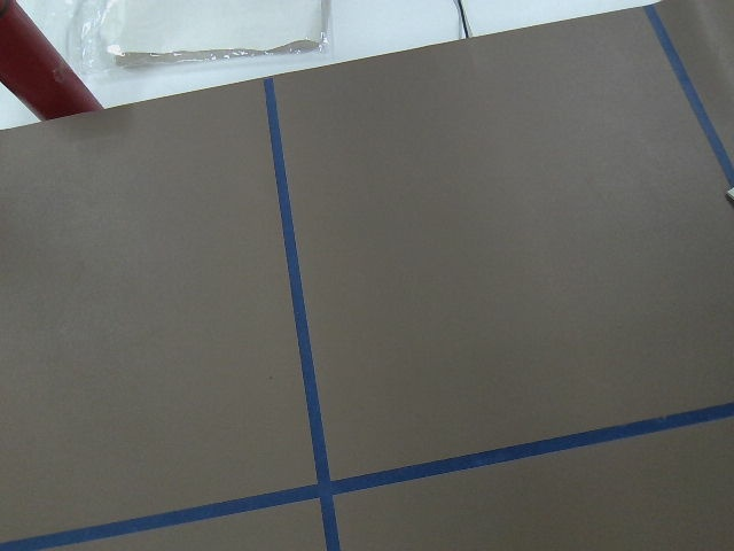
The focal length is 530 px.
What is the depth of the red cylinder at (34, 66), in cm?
53.0
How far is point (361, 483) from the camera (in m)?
0.413
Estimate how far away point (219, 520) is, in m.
0.411
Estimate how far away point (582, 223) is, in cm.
47.4
